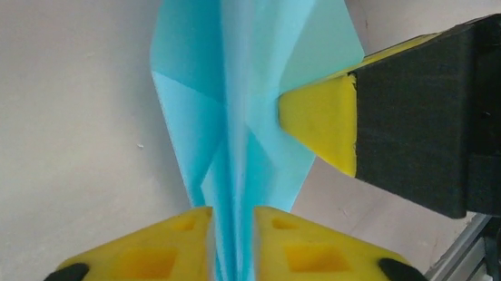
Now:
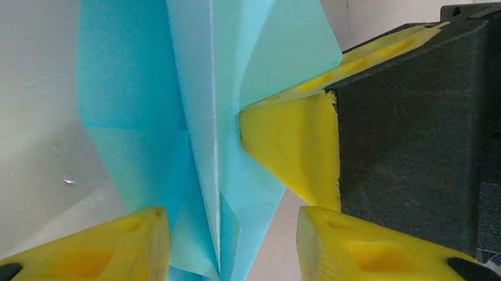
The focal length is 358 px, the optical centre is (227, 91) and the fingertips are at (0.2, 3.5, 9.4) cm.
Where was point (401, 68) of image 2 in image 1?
[407, 58]
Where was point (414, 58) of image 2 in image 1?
[416, 50]
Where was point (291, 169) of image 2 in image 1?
[318, 137]
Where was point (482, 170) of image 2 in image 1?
[470, 142]
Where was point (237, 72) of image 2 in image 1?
[278, 65]
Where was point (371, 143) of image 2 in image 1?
[382, 116]
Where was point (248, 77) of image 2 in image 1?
[286, 70]
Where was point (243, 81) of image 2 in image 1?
[283, 73]
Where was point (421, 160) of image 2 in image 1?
[421, 130]
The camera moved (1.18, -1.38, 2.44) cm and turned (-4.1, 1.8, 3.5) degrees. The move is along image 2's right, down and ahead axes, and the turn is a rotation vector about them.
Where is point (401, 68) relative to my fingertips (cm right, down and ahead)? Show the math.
Match in image 1: (407, 58)
Lens distortion: small
Corrected for the turn = (407, 58) rotated by (4.1, -1.8, -3.5) degrees = (392, 22)
Disparity in y = 22 - 68 = -46 px
Pixels from centre = 22 - 91 = -69 px
Depth = (focal length * move down - pixels from centre * move ahead) / disparity = (358 * (-1.38) - (-69) * 2.44) / (-46) = (-494.04 - (-168.36)) / (-46) = -325.68 / (-46) = 7.1 cm
Right of the camera = (x - centre x) * depth / focal length = (401 - 227) * 7.1 / 358 = 3.5 cm
Down from the camera = (y - centre y) * depth / focal length = (68 - 91) * 7.1 / 358 = -0.5 cm
From the fingertips = (right, down, depth) - fingertips = (3.5, -0.5, 7.1) - (0.2, 3.5, 9.4) = (3.3, -4.0, -2.3) cm
Between the fingers? no
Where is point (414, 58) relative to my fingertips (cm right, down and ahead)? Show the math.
Match in image 1: (416, 50)
Lens distortion: small
Corrected for the turn = (416, 50) rotated by (4.1, -1.8, -3.5) degrees = (400, 14)
Disparity in y = 14 - 58 = -44 px
Pixels from centre = 14 - 91 = -77 px
Depth = (focal length * move down - pixels from centre * move ahead) / disparity = (358 * (-1.38) - (-77) * 2.44) / (-44) = (-494.04 - (-187.88)) / (-44) = -306.16 / (-44) = 7.0 cm
Right of the camera = (x - centre x) * depth / focal length = (414 - 227) * 7.0 / 358 = 3.7 cm
Down from the camera = (y - centre y) * depth / focal length = (58 - 91) * 7.0 / 358 = -0.6 cm
From the fingertips = (right, down, depth) - fingertips = (3.7, -0.6, 7.0) - (0.2, 3.5, 9.4) = (3.5, -4.1, -2.4) cm
Between the fingers? no
